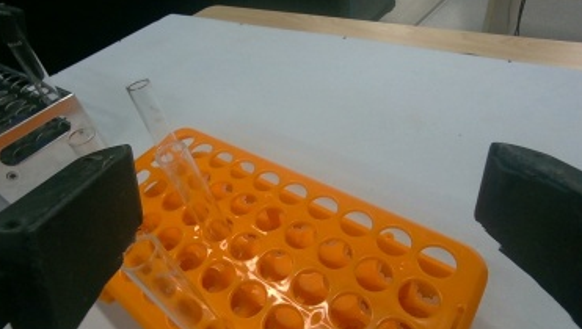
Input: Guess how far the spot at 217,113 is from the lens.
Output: The camera is 386 millimetres from the spot at 217,113.
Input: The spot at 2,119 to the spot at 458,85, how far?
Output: The distance is about 438 millimetres.
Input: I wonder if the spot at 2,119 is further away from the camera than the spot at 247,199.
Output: Yep
